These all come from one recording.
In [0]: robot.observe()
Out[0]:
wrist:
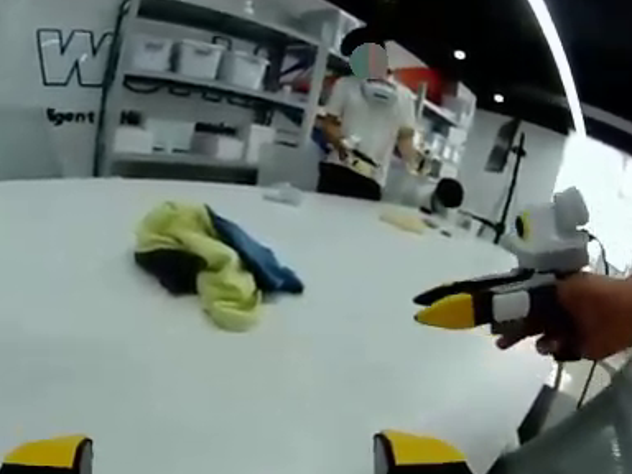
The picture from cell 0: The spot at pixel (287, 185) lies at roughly 1.28 m from the camera.
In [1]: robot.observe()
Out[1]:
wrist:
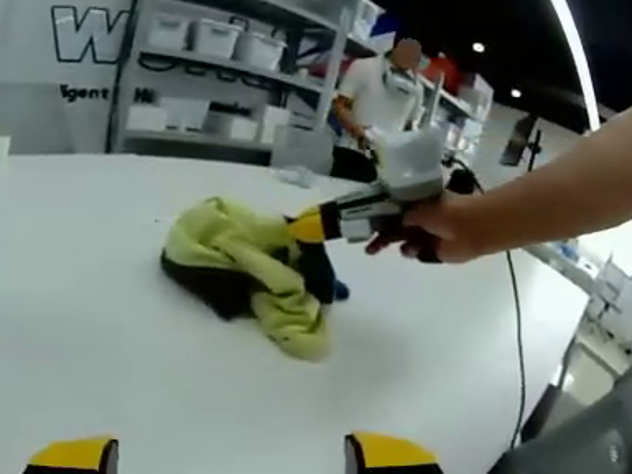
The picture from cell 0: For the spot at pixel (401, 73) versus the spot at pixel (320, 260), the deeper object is the spot at pixel (401, 73).
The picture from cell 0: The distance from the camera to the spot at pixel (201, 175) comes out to 2.78 m.
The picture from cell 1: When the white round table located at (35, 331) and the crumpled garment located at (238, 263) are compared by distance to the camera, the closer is the white round table.
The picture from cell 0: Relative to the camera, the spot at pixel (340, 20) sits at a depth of 2.70 m.
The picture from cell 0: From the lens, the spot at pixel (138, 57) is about 1.78 m away.
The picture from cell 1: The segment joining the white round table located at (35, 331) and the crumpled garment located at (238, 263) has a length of 0.23 m.
